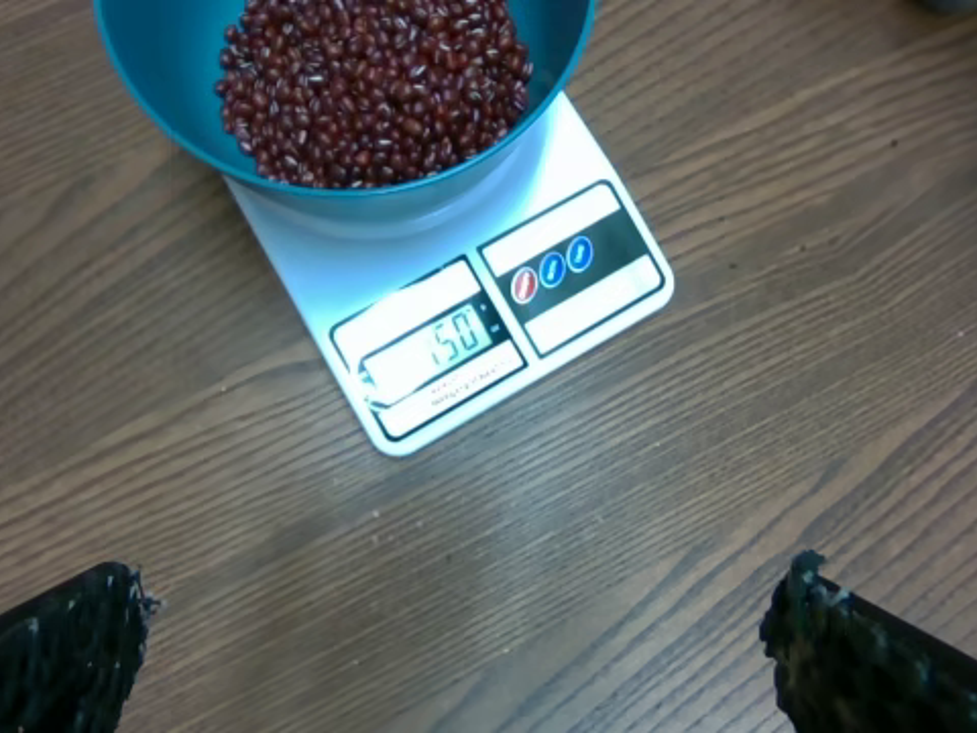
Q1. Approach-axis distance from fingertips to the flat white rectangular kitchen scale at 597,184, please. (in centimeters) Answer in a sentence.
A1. Along where the gripper points, the separation between its tips and the flat white rectangular kitchen scale at 597,184 is 23.2 centimeters.

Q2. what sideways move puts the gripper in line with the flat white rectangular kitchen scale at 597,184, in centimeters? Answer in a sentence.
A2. Compared with the fingertips, the flat white rectangular kitchen scale at 597,184 sits off to the side by 5.9 centimeters right.

